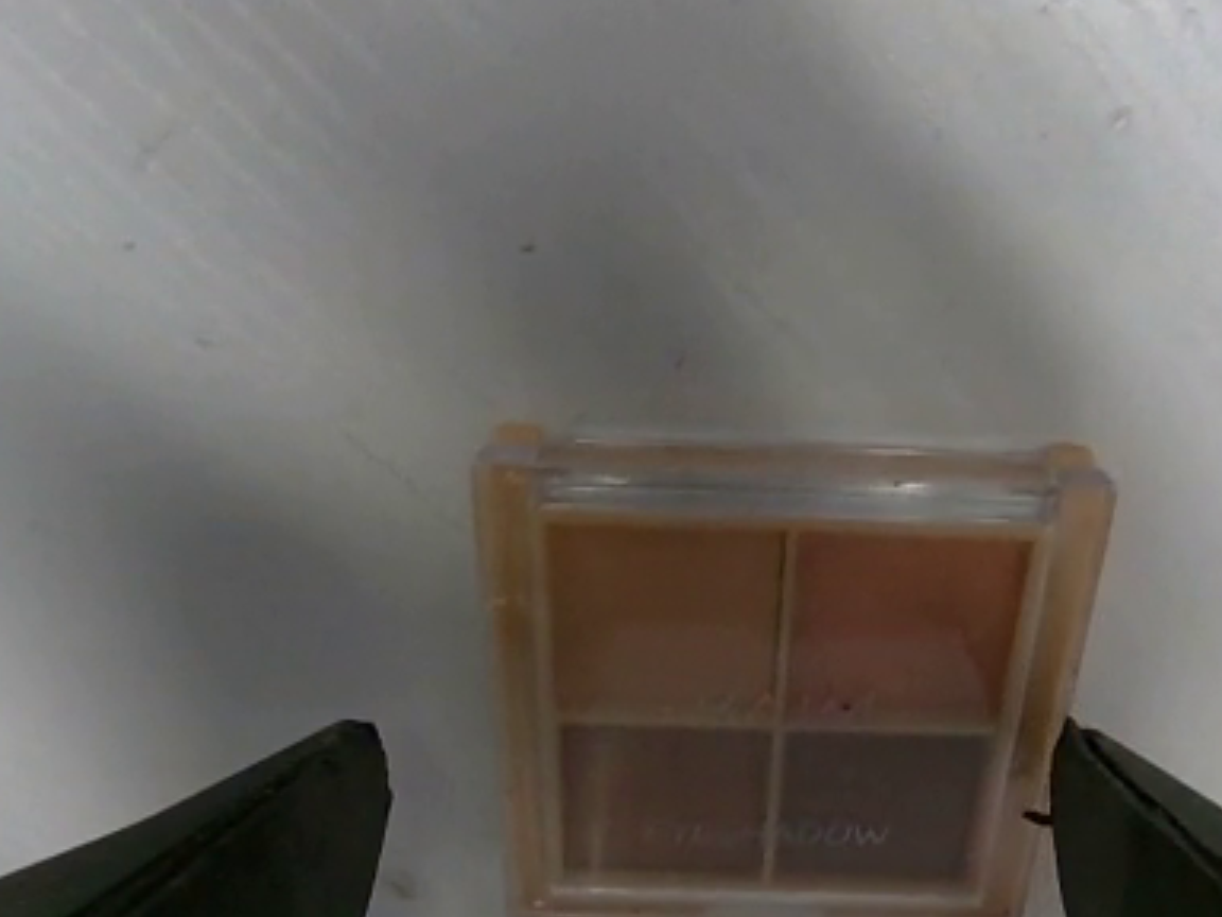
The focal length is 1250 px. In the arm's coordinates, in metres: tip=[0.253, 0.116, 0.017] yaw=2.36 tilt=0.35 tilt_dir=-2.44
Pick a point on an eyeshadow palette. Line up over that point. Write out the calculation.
Eyeshadow palette: pixel (790, 660)
Going straight down, the gripper lands at: (715, 728)
Error right in the image ≈ 0.009 m
Error up in the image ≈ 0.011 m
Image right, in the arm's axes = (cos(yaw), sin(yaw)) = (cos(2.36), sin(2.36)) = (-0.710, 0.704)
Image up, in the arm's axes = (-sin(yaw), cos(yaw)) = (-0.704, -0.710)
Move = error right × image right + error up × image up = 0.009 × (-0.710, 0.704) + 0.011 × (-0.704, -0.710) = (-0.014, -0.001) m
Goal = tip + move = (0.253, 0.116) + (-0.014, -0.001) = (0.239, 0.115) m
Length of the move = √((-0.014)² + (-0.001)²) = 0.014 m
Lined up before the move (within 0.02 m)? 0.014 < 0.02, so yes
